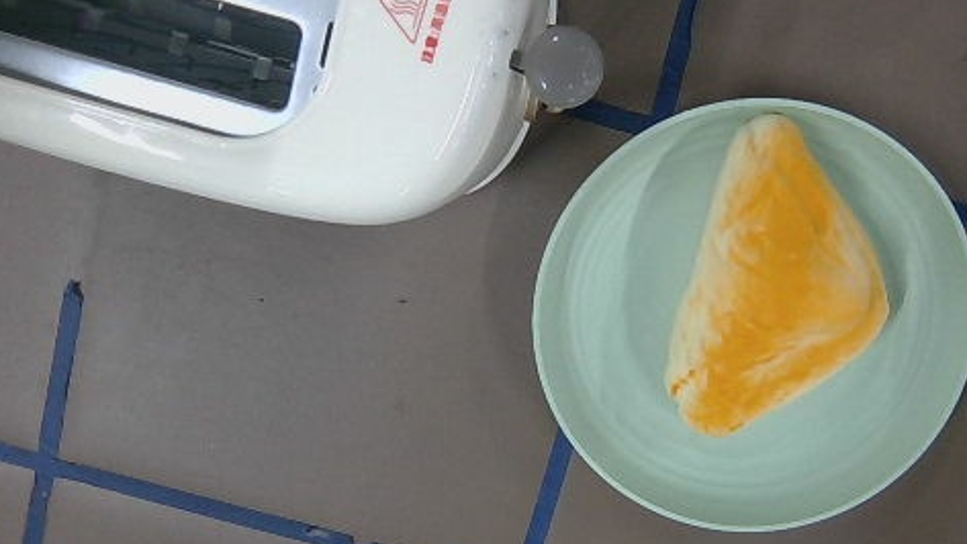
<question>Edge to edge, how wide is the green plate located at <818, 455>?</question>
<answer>19.9 cm</answer>
